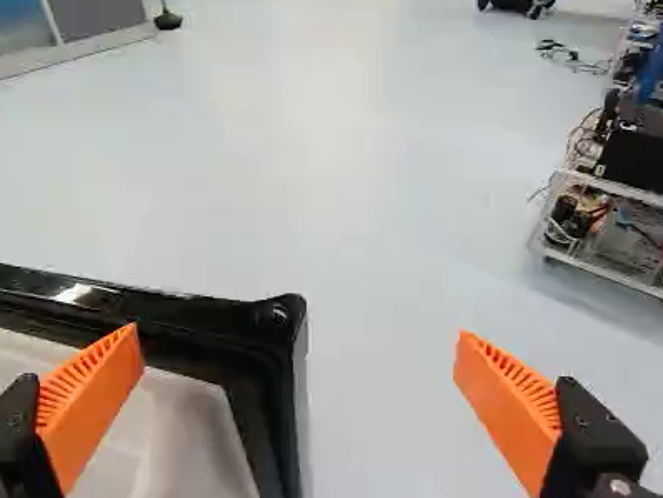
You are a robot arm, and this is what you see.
<question>What distance is point (487, 295) from the camera at? In meters, please.</question>
<answer>Approx. 1.27 metres</answer>
<question>From this vantage point, how far off is point (50, 205)? In meters, please.</question>
<answer>Approx. 1.62 metres</answer>
<question>Depth comparison between point (493, 159) and point (577, 89): which is farther?</question>
<answer>Point (577, 89)</answer>
<question>I want to know how far point (602, 10) is from the camera. In meters, please.</question>
<answer>Approx. 4.35 metres</answer>
<question>In this photo, does point (438, 85) lie less than 2 metres from the point the shot was taken from? Answer yes or no.</question>
<answer>No</answer>
<question>depth from camera for point (632, 70)
In meters, please.</question>
<answer>Approx. 2.46 metres</answer>
